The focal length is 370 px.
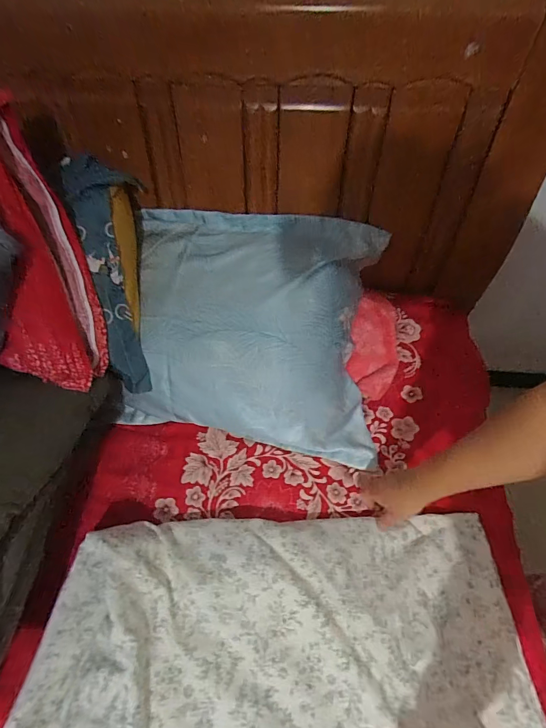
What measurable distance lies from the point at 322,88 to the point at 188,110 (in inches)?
9.51

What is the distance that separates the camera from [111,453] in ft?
2.306

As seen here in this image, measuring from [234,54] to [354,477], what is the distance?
740mm

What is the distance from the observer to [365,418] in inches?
29.36

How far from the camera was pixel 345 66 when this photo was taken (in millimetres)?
588

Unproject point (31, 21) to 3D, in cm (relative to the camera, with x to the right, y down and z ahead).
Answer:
(-36.8, -52.0, 56.8)

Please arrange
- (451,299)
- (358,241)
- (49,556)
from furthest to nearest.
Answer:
(451,299) > (358,241) > (49,556)

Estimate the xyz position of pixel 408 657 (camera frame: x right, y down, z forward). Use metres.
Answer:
(0.181, 0.393, 0.500)

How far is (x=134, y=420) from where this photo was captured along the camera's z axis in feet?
2.457

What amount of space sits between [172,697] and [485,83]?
102.4 cm

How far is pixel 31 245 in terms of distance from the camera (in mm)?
573

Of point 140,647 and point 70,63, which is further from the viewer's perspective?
point 70,63

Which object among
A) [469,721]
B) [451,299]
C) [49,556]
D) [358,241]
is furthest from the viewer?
[451,299]

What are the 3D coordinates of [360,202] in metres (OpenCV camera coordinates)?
(0.202, -0.375, 0.865)

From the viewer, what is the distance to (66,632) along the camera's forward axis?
1.727 feet

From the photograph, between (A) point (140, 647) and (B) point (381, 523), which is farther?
(B) point (381, 523)

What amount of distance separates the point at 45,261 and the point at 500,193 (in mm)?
855

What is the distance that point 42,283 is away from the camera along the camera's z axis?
58.1cm

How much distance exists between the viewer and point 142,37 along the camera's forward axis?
58.7cm

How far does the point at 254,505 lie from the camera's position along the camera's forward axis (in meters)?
0.658

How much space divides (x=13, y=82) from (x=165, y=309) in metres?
0.453

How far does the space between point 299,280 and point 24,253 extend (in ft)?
1.454
